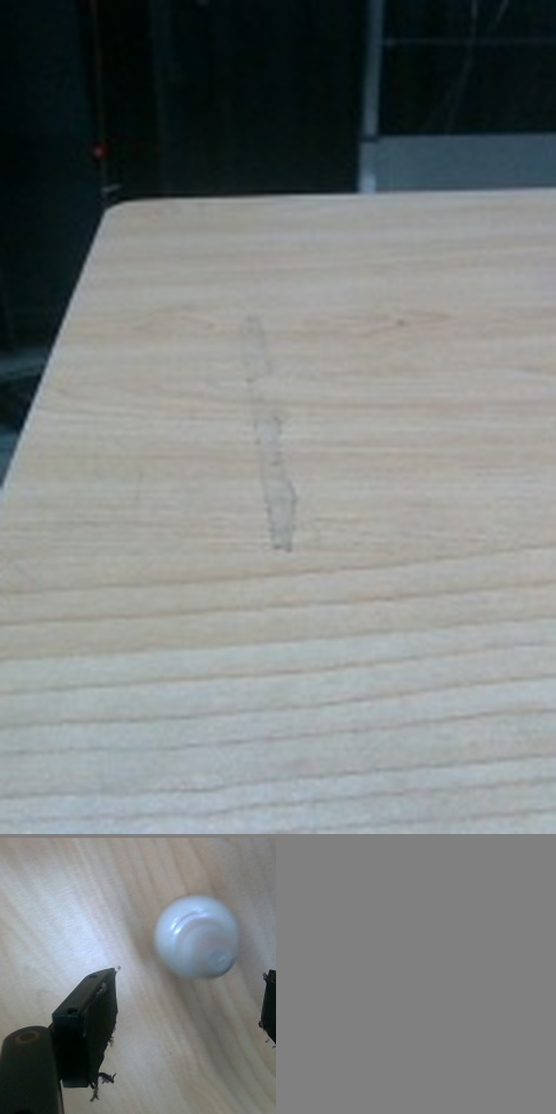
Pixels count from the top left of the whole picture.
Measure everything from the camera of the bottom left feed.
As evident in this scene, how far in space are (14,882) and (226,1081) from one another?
0.580ft

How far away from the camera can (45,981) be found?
154 millimetres

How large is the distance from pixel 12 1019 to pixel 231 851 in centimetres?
16.0

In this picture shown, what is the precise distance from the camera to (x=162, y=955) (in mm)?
138

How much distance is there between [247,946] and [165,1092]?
11.2 cm

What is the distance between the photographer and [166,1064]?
165 mm

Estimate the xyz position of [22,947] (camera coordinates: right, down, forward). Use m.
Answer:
(-0.065, -0.016, 0.149)

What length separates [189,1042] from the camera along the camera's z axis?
0.158 meters

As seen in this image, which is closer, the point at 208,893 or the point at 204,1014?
the point at 208,893

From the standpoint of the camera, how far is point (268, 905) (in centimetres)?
13.0

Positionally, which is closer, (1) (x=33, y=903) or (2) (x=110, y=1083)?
(1) (x=33, y=903)

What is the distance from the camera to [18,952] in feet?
0.492

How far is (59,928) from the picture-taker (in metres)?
0.144

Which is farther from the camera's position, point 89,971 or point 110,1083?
point 110,1083

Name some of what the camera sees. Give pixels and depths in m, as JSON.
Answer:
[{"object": "bottle", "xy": [196, 935], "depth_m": 0.125}]

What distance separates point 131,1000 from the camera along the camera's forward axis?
0.502 ft

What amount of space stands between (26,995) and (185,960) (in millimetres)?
97

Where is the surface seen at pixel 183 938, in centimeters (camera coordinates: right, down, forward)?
(2.3, -1.9, 12.6)
